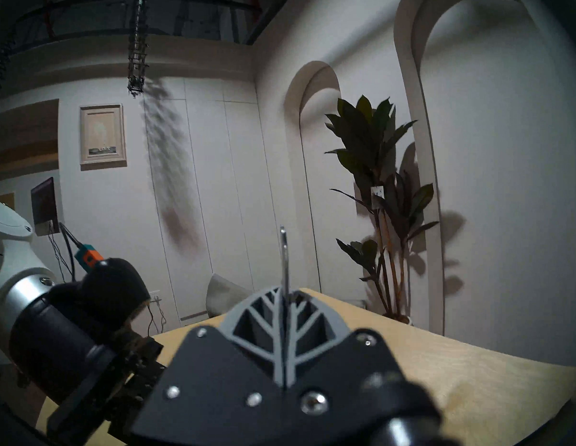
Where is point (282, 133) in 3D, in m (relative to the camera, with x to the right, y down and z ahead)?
(-0.055, -0.912, 2.336)

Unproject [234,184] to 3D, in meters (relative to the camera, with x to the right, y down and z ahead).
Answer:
(-0.571, -0.410, 2.486)

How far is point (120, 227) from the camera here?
6.361 ft

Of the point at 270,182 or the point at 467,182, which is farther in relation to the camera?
the point at 270,182

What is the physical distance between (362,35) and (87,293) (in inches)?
73.23

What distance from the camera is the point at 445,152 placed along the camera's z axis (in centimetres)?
127.1

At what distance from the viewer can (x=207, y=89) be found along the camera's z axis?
232.8 cm

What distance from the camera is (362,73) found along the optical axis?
142.5cm

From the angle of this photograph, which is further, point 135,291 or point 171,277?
point 171,277

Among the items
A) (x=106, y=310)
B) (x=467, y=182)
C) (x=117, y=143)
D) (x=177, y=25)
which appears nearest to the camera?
(x=106, y=310)

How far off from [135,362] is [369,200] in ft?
4.333

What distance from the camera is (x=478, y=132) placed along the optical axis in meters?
1.086

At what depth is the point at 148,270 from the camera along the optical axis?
206.2 cm

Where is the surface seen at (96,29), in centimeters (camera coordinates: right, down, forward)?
(-315.6, -321.9, 280.5)

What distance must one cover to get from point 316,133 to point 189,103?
132.8 cm

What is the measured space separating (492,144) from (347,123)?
2.525 feet

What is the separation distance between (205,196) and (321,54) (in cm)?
164.7

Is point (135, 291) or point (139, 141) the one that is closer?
point (135, 291)

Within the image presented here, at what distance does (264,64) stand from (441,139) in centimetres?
207.7

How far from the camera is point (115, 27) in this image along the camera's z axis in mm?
3042

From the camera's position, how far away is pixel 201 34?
393.2cm

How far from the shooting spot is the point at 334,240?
220.7cm

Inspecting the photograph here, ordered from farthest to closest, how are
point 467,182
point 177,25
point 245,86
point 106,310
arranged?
point 177,25
point 245,86
point 467,182
point 106,310
